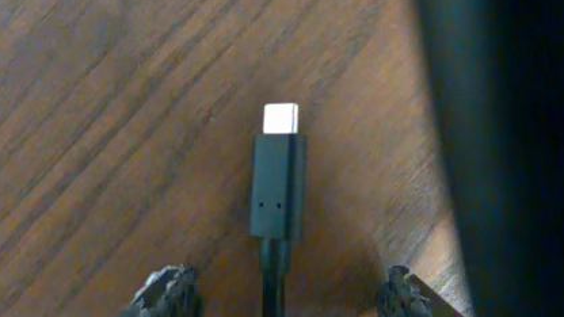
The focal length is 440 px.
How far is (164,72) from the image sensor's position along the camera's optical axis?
0.104 meters

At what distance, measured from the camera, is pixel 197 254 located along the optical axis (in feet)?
0.340

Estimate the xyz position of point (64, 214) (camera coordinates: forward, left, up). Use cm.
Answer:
(10.2, 5.1, -1.3)

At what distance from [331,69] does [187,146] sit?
3.9 cm

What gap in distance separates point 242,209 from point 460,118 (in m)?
0.057

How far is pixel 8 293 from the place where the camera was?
0.101 m

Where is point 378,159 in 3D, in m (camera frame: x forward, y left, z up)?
(0.106, -0.023, 0.000)

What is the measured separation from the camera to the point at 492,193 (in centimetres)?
10.7

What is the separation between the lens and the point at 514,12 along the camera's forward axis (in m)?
0.108

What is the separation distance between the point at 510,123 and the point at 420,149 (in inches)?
0.91

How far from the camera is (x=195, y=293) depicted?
0.096m

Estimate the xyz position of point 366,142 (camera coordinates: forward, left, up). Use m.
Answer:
(0.106, -0.020, 0.004)

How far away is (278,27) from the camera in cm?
10.6

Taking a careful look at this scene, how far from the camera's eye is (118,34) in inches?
4.09

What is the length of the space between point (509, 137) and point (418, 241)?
0.111 ft

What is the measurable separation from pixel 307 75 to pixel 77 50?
0.181ft

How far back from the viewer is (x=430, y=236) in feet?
0.348

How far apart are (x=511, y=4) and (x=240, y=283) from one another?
3.74 inches
